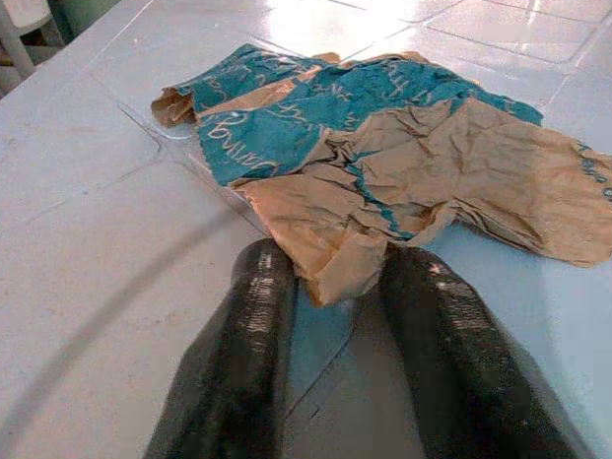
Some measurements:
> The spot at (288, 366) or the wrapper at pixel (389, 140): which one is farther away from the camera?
The wrapper at pixel (389, 140)
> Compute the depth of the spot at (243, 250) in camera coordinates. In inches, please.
3.8 in
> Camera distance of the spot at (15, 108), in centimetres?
21.8 cm
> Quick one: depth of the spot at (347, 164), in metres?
0.123 m
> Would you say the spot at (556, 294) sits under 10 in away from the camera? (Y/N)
Y
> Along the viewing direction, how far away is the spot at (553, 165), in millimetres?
129 mm
